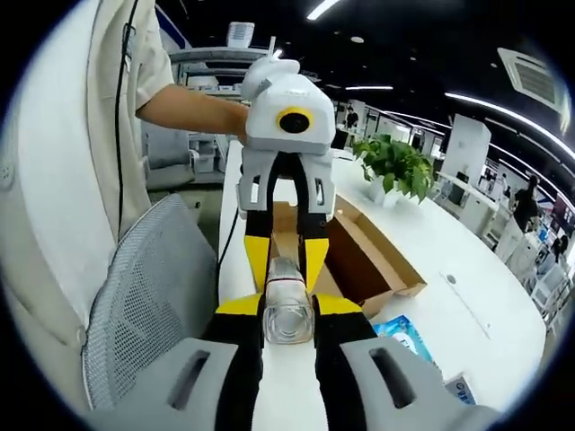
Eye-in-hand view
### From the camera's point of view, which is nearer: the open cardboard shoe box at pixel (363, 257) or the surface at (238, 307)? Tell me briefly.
Should be the surface at (238, 307).

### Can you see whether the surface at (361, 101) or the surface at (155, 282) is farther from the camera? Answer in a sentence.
The surface at (361, 101), it's more distant.

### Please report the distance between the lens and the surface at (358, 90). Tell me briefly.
Depth: 496.2 centimeters.

